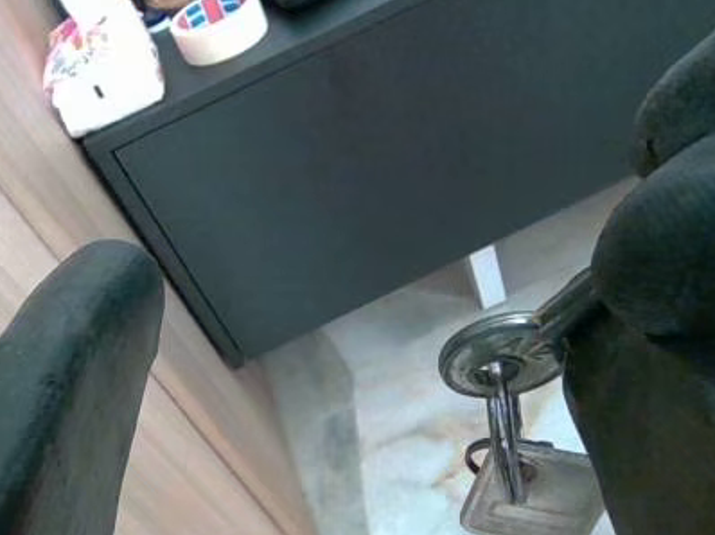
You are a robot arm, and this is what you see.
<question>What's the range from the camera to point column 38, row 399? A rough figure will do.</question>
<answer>6 cm</answer>
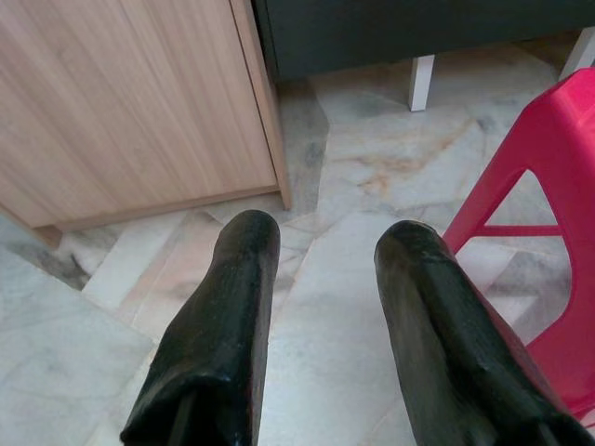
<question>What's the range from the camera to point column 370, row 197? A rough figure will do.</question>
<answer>86 cm</answer>
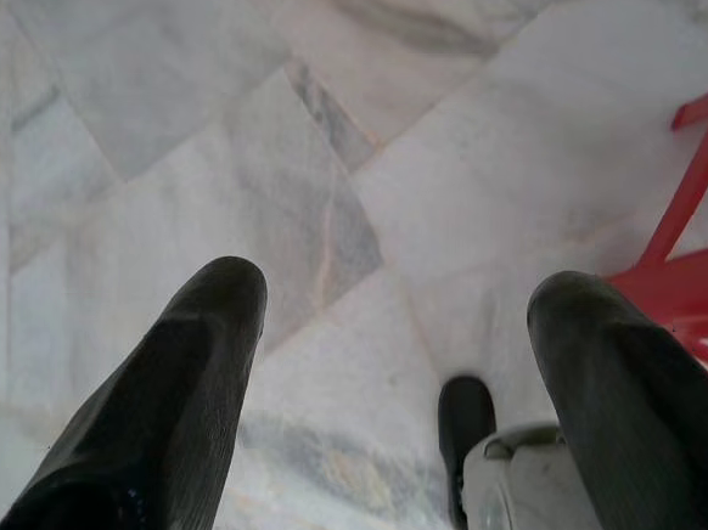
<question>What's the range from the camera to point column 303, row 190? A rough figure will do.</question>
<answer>70 cm</answer>
